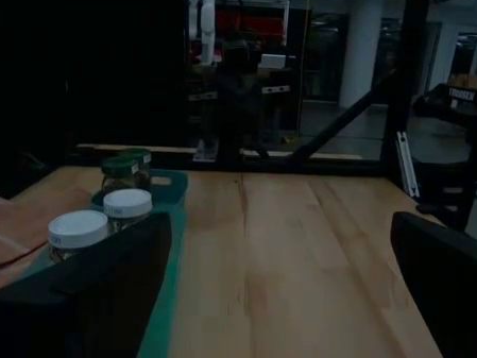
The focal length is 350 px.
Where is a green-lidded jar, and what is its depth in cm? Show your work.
Position in the image: (120, 166)
Edges: (104, 175), (135, 173)
Span in pixels = √((135 − 104)² + (175 − 173)²) = 31 px
Physical span ≈ 4.2 cm
Distance = focal length × physical span / span in pixels = 350 × 4.2 / 31 = 47.4 cm
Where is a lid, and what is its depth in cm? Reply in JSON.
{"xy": [78, 228], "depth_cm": 27.5}
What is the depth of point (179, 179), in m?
0.590
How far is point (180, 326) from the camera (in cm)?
32.7
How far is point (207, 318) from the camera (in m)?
0.339
